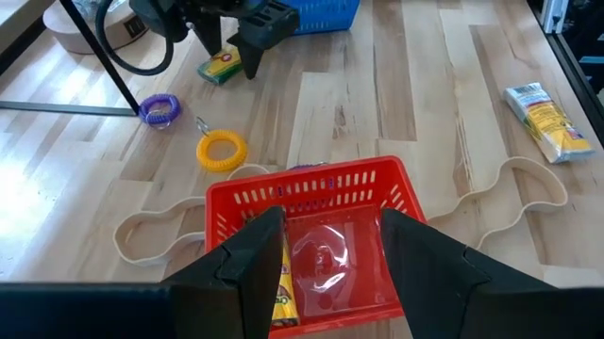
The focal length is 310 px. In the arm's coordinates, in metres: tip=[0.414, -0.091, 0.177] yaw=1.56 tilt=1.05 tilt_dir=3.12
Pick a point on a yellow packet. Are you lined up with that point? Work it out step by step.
Yellow packet: pixel (286, 318)
Going straight down, the gripper lands at: (316, 326)
Error right in the picture: about -0.021 m
Error up in the picture: about -0.002 m
Picture right, in the arm's axes = (cos(yaw), sin(yaw)) = (cos(1.56), sin(1.56)) = (0.011, 1.000)
Picture up, in the arm's axes = (-sin(yaw), cos(yaw)) = (-1.000, 0.011)
Move = error right * picture right + error up * picture up = -0.021 * (0.011, 1.000) + (-0.002) * (-1.000, 0.011) = (0.002, -0.021) m
New position = tip + move = (0.414, -0.091) + (0.002, -0.021) = (0.416, -0.112) m
Distance to move = sqrt(0.002^2 + (-0.021)^2) = 0.021 m
Lined up (within 0.02 m)? 0.021 >= 0.02, so no
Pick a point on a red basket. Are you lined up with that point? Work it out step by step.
Red basket: pixel (332, 197)
Going straight down, the gripper lands at: (316, 326)
Error right in the picture: about 0.015 m
Error up in the picture: about 0.098 m
Picture right, in the arm's axes = (cos(yaw), sin(yaw)) = (cos(1.56), sin(1.56)) = (0.011, 1.000)
Picture up, in the arm's axes = (-sin(yaw), cos(yaw)) = (-1.000, 0.011)
Move = error right * picture right + error up * picture up = 0.015 * (0.011, 1.000) + 0.098 * (-1.000, 0.011) = (-0.098, 0.016) m
New position = tip + move = (0.414, -0.091) + (-0.098, 0.016) = (0.316, -0.075) m
Distance to move = sqrt((-0.098)^2 + 0.016^2) = 0.099 m
Lined up (within 0.02 m)? 0.099 >= 0.02, so no
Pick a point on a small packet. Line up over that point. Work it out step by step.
Small packet: pixel (564, 146)
Going straight down, the gripper lands at: (316, 326)
Error right in the picture: about 0.234 m
Error up in the picture: about 0.144 m
Picture right, in the arm's axes = (cos(yaw), sin(yaw)) = (cos(1.56), sin(1.56)) = (0.011, 1.000)
Picture up, in the arm's axes = (-sin(yaw), cos(yaw)) = (-1.000, 0.011)
Move = error right * picture right + error up * picture up = 0.234 * (0.011, 1.000) + 0.144 * (-1.000, 0.011) = (-0.141, 0.236) m
New position = tip + move = (0.414, -0.091) + (-0.141, 0.236) = (0.273, 0.145) m
Distance to move = sqrt((-0.141)^2 + 0.236^2) = 0.275 m
Lined up before the move (within 0.02 m)? 0.275 >= 0.02, so no
